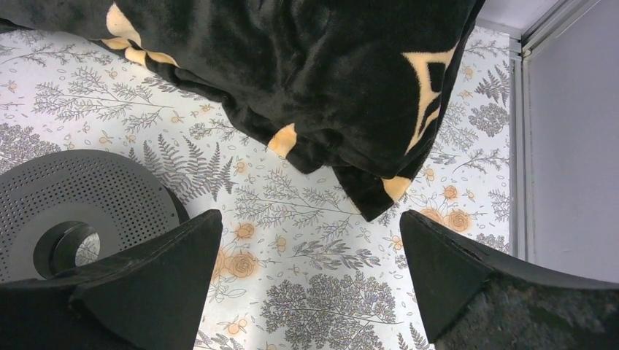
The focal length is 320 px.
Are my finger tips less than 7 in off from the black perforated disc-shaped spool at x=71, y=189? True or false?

False.

